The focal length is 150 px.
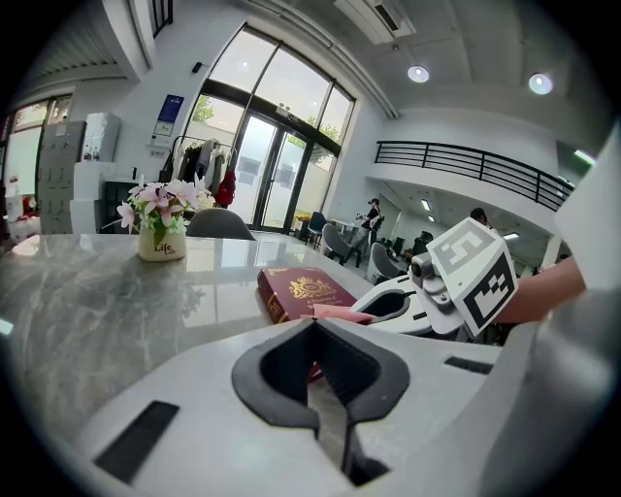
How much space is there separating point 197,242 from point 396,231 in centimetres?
631.0

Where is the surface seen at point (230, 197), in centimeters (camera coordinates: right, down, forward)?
(-134.8, -82.7, 219.9)

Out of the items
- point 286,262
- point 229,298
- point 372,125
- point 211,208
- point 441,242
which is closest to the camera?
point 441,242

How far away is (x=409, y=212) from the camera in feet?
16.862

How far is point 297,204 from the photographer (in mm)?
3572

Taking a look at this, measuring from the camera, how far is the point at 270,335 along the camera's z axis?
0.244 feet

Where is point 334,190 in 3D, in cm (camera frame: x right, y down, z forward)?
(60.1, -147.8, 367.5)

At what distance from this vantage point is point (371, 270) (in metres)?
1.059

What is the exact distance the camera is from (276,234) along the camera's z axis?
11.365ft

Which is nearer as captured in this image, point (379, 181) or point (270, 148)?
point (270, 148)

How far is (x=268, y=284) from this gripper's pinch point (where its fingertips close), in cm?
17.6

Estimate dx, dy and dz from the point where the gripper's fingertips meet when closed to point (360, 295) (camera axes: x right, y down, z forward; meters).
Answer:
(0.133, 0.086, 0.288)

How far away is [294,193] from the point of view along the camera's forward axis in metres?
3.397

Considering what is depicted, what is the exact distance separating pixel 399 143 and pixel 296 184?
3.374 meters

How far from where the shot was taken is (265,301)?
25.7cm

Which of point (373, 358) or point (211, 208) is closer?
point (373, 358)

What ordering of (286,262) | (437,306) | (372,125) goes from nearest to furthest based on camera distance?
1. (437,306)
2. (286,262)
3. (372,125)

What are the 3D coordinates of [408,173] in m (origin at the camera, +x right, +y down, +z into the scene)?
(2.628, -1.991, 3.280)

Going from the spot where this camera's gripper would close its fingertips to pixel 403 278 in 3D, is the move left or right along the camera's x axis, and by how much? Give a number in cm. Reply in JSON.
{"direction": "right", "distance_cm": 11.4}

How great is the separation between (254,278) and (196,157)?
2.540 m

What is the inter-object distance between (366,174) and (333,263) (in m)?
4.496

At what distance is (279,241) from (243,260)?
9.020 feet

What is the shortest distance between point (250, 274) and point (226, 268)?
63mm

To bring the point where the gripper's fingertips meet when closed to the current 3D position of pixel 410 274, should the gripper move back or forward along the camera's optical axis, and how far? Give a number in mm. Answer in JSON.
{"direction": "forward", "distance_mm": 51}

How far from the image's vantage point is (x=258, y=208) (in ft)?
10.005

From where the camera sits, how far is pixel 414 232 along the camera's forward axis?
499.3 centimetres

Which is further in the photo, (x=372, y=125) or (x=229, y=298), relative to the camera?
(x=372, y=125)
